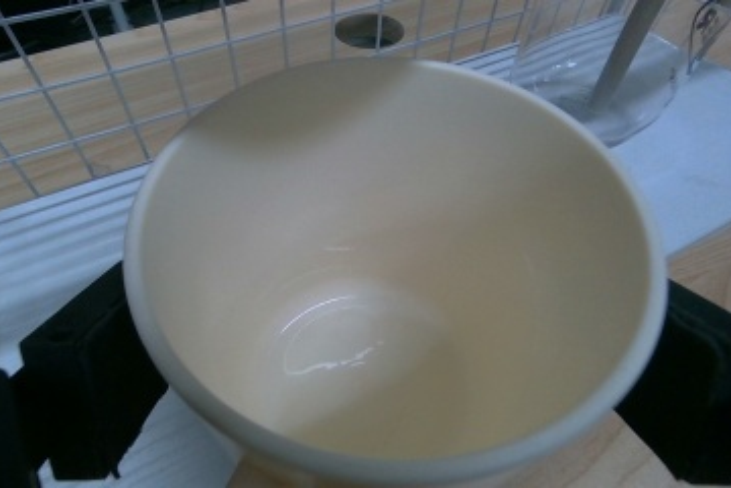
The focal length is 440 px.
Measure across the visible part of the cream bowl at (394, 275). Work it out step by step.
Physical size ≈ 8.2 cm
Edges: (124, 272), (665, 272)
Size in the image = 665 - 124 = 541 px
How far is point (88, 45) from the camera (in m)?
0.30
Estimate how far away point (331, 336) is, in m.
0.13
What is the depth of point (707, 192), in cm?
19.5
